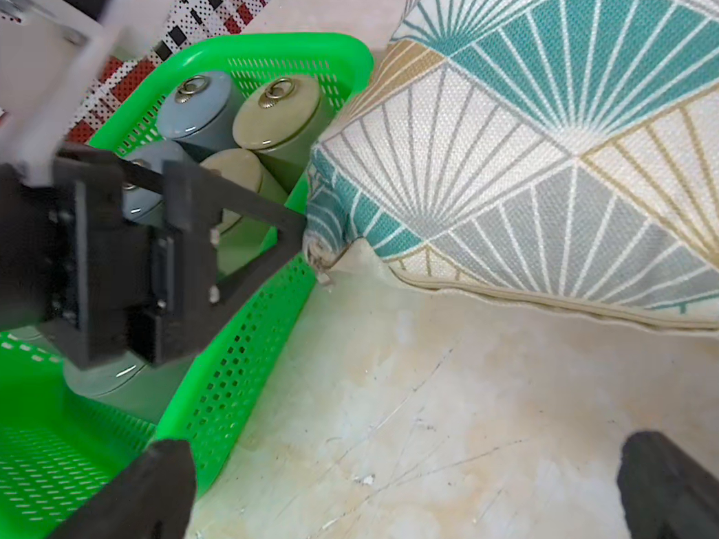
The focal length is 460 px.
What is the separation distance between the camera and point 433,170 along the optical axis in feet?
0.691

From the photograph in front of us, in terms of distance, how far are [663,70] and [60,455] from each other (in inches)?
16.76

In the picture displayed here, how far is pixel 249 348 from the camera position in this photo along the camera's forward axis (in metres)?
0.321

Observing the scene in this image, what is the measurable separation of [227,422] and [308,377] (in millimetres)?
60

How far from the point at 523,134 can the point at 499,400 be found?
16.8cm

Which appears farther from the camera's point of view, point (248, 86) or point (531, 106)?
point (248, 86)

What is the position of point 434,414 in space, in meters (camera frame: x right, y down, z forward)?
(0.049, 0.085, 0.304)

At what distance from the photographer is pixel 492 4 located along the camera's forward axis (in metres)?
0.189

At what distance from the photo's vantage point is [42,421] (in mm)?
407

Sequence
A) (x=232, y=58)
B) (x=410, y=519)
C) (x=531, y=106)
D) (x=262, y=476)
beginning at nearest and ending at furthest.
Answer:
(x=531, y=106) < (x=410, y=519) < (x=262, y=476) < (x=232, y=58)

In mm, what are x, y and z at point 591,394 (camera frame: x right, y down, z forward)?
(138, 68, 272)

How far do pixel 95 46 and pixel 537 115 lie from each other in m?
0.173

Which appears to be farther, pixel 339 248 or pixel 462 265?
pixel 339 248

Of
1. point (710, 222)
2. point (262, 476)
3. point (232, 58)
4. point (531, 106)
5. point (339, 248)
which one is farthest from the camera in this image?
point (232, 58)

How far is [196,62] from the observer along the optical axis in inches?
18.22

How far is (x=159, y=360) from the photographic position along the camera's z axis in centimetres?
18.0

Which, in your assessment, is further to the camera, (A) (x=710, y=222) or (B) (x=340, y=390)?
(B) (x=340, y=390)

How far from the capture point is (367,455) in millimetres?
311

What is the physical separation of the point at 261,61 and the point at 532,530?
40.6 cm

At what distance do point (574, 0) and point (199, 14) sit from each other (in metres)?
0.649

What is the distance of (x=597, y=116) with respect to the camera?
16.8 cm

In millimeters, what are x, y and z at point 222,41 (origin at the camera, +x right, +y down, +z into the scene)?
(-135, -212, 448)

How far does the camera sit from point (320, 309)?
37.5 cm
